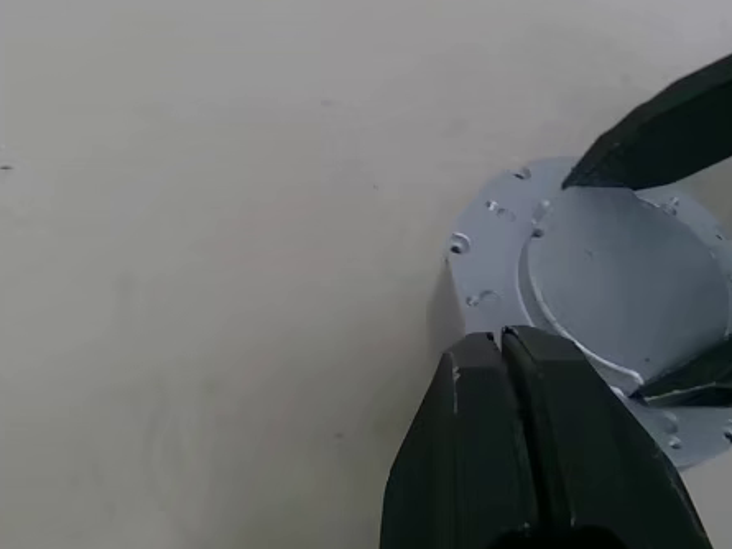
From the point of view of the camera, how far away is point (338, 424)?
6.60 inches

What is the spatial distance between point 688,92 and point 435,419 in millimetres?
126

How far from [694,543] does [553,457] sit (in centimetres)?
1.5

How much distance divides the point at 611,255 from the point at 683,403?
4.1 centimetres

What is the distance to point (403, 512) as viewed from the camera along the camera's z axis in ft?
0.210

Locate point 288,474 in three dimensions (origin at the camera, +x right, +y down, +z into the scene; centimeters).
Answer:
(-1.8, 4.9, 16.0)

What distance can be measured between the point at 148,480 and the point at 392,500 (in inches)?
4.11

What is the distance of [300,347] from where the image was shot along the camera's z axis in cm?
17.6

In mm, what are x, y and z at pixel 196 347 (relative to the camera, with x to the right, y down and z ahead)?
(-43, 19, 172)

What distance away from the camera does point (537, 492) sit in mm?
62

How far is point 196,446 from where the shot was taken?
0.160 m

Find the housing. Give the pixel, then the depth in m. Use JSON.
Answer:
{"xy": [614, 318], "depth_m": 0.147}

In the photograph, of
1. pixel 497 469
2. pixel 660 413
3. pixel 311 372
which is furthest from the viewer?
pixel 311 372

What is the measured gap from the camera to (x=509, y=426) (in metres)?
0.067

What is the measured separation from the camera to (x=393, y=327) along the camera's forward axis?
0.605 feet

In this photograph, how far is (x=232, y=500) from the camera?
155 millimetres

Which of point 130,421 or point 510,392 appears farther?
point 130,421
